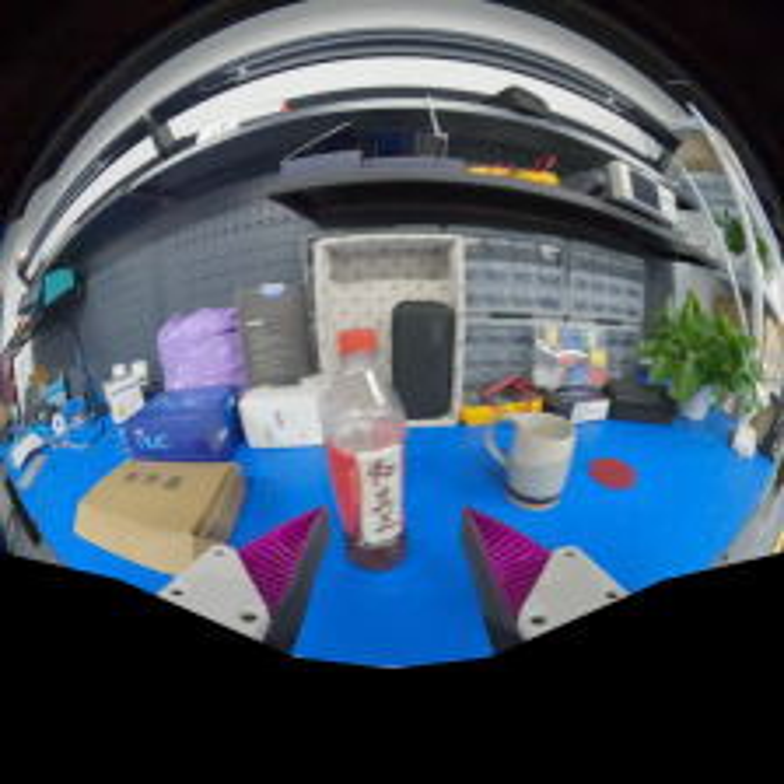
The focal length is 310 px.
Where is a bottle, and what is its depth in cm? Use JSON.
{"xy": [365, 449], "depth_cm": 21.5}
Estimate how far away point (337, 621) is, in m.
0.21
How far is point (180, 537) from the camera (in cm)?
21.5
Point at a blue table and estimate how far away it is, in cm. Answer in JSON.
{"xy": [421, 596], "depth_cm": 23.7}
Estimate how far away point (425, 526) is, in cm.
33.1
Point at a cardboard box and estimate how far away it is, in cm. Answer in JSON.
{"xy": [159, 512], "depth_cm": 23.5}
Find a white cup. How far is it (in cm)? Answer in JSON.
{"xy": [537, 456], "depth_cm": 31.3}
